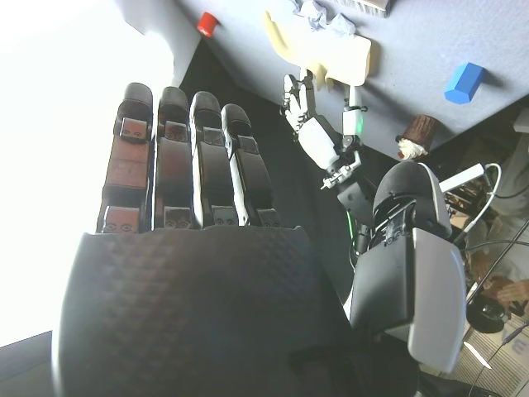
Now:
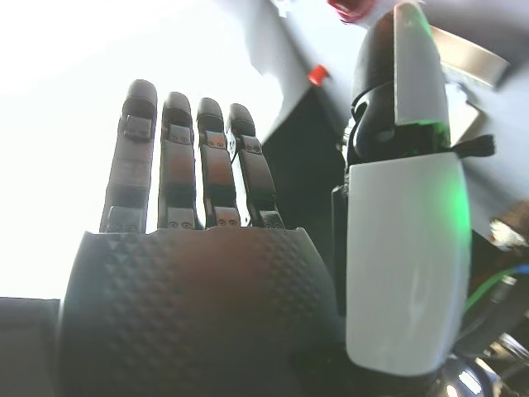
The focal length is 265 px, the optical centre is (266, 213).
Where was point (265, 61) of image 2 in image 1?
[145, 19]
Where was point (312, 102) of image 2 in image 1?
[205, 55]
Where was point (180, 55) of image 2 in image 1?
[34, 24]
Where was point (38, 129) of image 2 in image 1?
out of view
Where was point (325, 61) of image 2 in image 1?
[212, 9]
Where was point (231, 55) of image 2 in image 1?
[100, 14]
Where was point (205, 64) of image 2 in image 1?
[71, 32]
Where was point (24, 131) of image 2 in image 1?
out of view
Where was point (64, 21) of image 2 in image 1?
out of view
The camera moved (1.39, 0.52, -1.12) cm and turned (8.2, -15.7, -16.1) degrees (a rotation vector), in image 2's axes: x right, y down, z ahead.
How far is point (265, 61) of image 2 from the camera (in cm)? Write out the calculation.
In image 1: (145, 19)
Lens distortion: too large to triangulate
Estimated depth ~ 57.4 cm
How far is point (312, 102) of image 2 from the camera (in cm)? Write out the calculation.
In image 1: (205, 55)
Lens distortion: small
Corrected for the turn = (205, 55) rotated by (-8.2, 15.7, 16.1) degrees = (317, 103)
Parallax in x = 317 - 312 = 5 px, too small to triangulate
Estimated depth ~ 77.5 cm
